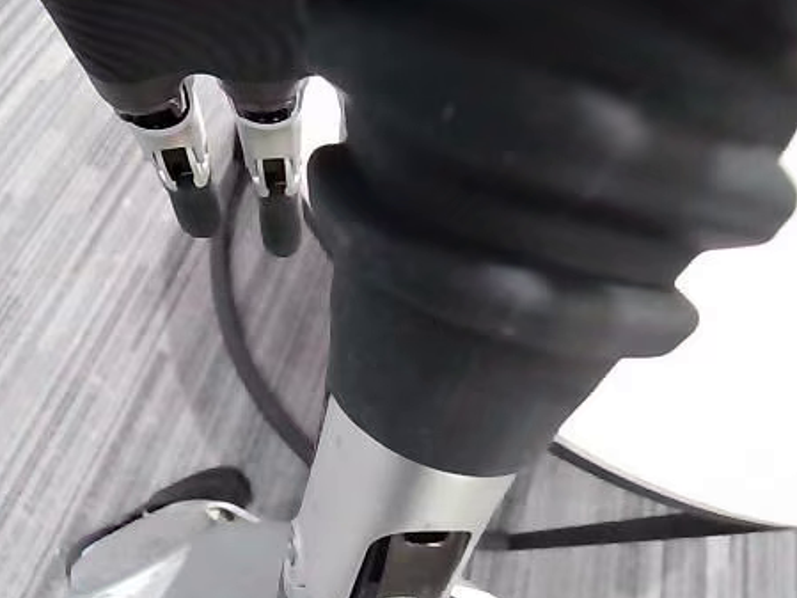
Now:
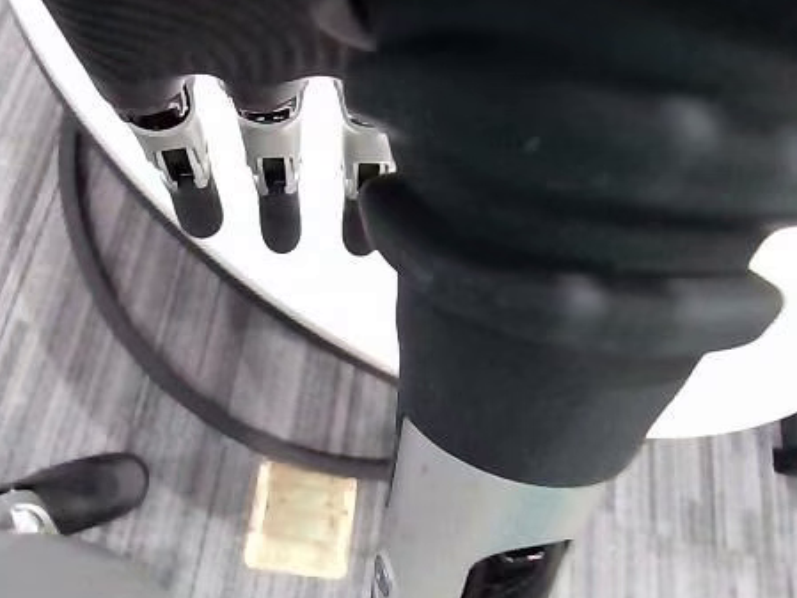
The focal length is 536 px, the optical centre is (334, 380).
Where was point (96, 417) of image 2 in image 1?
[212, 445]
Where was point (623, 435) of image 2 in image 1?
on the gripper
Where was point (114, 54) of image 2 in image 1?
on the gripper
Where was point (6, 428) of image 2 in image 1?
[136, 444]
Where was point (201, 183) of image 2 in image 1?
on the gripper
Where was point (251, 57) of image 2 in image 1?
on the gripper
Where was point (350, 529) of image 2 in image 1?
hidden
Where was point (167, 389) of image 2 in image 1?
[277, 428]
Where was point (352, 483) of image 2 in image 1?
hidden
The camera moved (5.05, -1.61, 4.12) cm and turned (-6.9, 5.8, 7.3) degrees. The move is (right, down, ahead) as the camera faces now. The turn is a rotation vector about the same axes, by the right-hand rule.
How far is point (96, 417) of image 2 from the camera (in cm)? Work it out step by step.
In image 1: (212, 445)
Lens distortion: small
With the camera's turn undone = (212, 445) rotated by (6.9, -5.8, -7.3) degrees = (160, 400)
Shift in x = 160 - 96 = 64 px
Pixels from centre = 160 - 334 = -174 px
Depth = (focal length × move right - pixels from centre × move ahead) / shift = (536 × 5.05 - (-174) × 4.12) / 64 = (2706.8 - (-716.88)) / 64 = 3423.68 / 64 = 53.5 cm
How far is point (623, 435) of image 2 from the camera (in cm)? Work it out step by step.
In image 1: it moves with the camera, so can't triangulate
Depth by eye ≈ 7.1 cm
